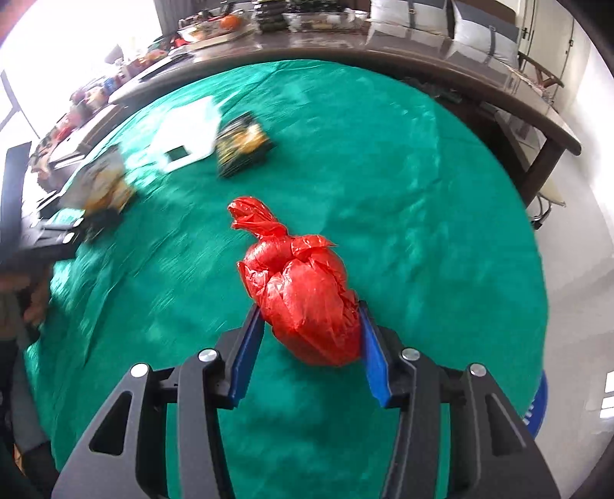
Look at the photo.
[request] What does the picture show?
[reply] A black two-fingered gripper holds a crumpled red plastic bundle over a table with a green cover, with a few other items and another gripper in the background.
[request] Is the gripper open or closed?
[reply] Closed around an object
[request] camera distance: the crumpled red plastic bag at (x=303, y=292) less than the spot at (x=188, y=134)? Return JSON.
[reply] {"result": true}
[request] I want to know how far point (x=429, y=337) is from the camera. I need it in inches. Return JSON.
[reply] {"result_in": 4.7}
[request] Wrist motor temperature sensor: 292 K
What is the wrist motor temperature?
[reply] The wrist motor temperature is 292 K.
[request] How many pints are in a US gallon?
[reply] 8 pints
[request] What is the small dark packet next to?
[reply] The small dark packet is next to a flat white object on the green cover.
